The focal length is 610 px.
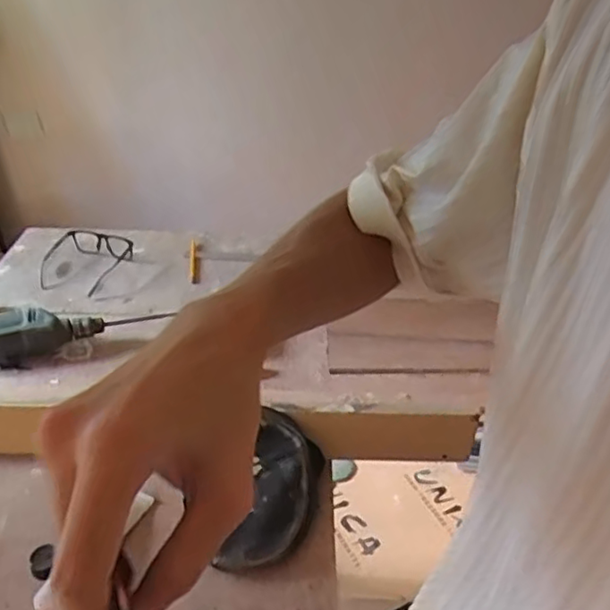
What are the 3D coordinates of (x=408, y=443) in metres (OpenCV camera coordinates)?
(0.127, 0.171, 0.755)

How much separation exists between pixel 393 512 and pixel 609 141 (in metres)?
1.407

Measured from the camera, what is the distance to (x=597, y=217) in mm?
264

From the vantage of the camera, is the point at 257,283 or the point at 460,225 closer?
the point at 257,283

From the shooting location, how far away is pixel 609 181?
10.21 inches

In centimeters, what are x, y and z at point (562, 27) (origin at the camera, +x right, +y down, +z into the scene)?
(11.7, -12.6, 27.8)

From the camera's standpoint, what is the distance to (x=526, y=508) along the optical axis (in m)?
0.311

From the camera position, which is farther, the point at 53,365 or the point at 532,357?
the point at 53,365

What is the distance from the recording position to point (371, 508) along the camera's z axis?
5.023 feet

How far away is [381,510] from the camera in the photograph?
153.2 cm

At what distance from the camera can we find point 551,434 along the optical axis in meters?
0.290

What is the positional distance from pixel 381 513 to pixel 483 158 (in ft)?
4.420

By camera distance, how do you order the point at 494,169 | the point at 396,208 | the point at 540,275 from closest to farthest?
1. the point at 540,275
2. the point at 494,169
3. the point at 396,208

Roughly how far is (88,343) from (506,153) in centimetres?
73.6

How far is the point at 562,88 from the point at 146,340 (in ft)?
2.562

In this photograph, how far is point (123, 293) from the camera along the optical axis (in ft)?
3.416

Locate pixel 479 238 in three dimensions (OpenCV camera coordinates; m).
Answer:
(0.100, -0.038, 0.351)

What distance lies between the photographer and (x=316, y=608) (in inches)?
23.67

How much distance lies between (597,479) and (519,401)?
0.184 ft

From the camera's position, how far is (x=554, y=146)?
288 millimetres

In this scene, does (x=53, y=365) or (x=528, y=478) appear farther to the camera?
(x=53, y=365)

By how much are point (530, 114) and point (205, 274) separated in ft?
2.737

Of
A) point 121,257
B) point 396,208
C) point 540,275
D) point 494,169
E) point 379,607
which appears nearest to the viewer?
point 540,275
